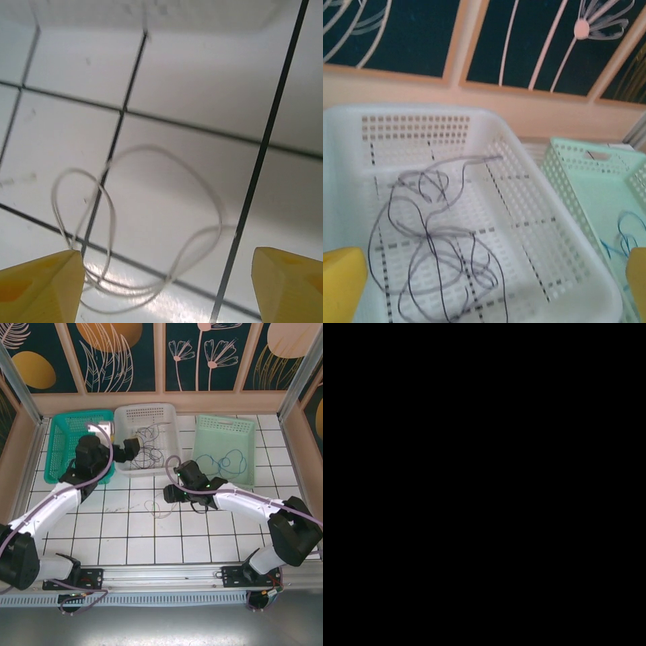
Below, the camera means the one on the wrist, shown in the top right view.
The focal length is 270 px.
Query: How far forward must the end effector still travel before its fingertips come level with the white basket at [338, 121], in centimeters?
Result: Around 25.2 centimeters.
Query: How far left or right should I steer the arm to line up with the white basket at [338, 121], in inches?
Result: Left: 7.8 inches.
